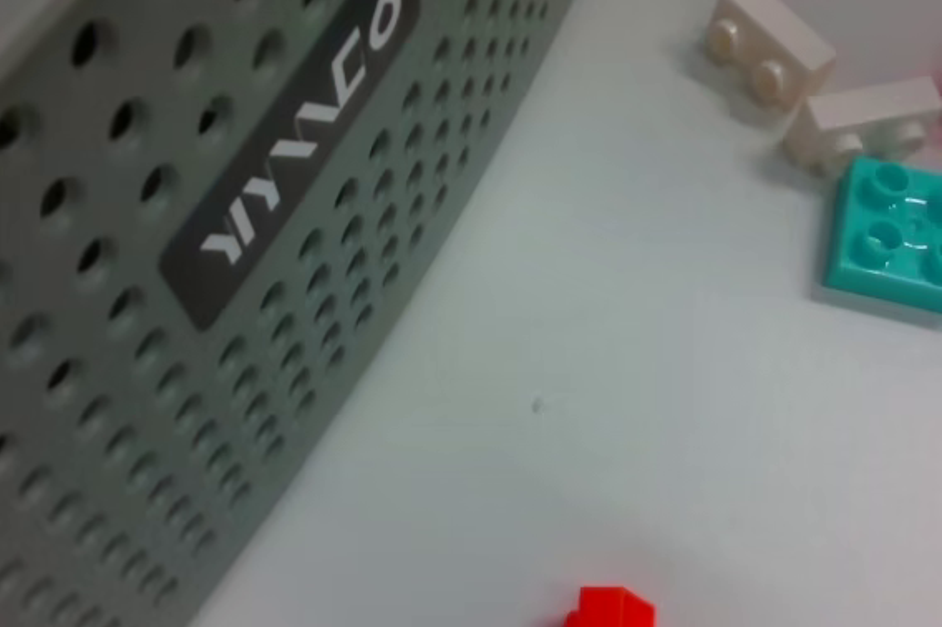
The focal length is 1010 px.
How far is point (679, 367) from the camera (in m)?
0.229
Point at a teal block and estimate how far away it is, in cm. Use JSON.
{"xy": [888, 206], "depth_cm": 23.4}
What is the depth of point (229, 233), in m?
0.124
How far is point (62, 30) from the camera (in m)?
0.082
